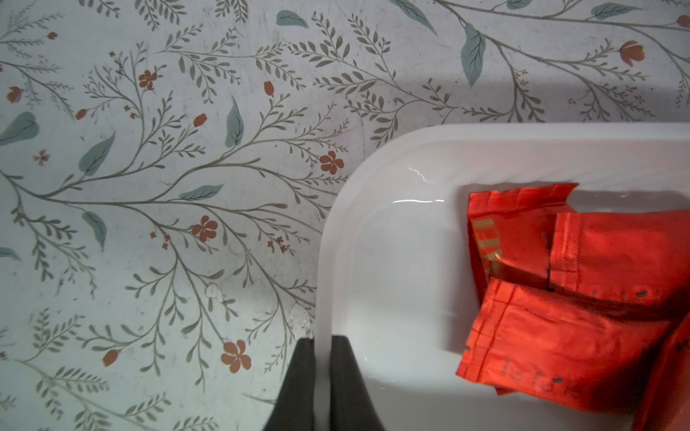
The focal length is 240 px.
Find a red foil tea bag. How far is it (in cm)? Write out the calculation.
Location: (547, 349)
Opposite edges: (550, 400), (574, 303)
Apparent size = sqrt((574 - 550)**2 + (400 - 303)**2) = 100 px
True size ~ 4.8 cm
Distance from the camera = focal length * true size / apparent size = 240 * 4.8 / 100 = 11.5 cm
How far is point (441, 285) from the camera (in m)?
0.139
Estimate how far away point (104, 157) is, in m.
0.164
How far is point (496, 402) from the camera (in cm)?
13.1
